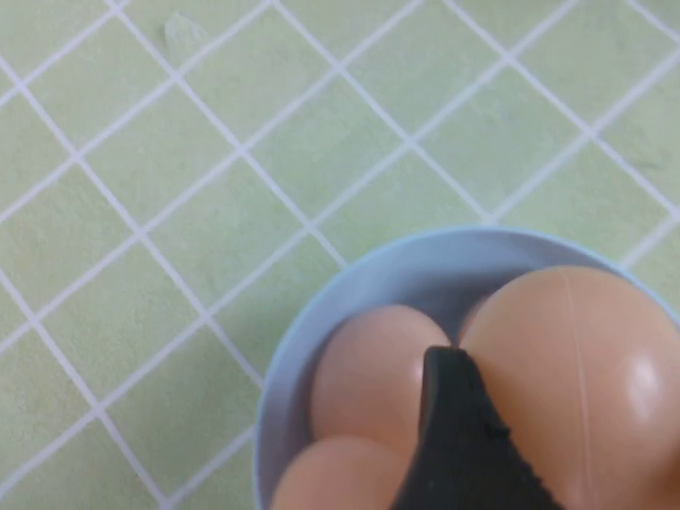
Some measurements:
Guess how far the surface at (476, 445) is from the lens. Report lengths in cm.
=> 7.9
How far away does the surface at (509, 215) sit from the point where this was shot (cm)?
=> 23.7
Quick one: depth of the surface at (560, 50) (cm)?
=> 25.2
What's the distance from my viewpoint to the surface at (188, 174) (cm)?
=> 25.7
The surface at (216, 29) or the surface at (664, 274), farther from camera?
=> surface at (216, 29)
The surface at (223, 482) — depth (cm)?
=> 22.0
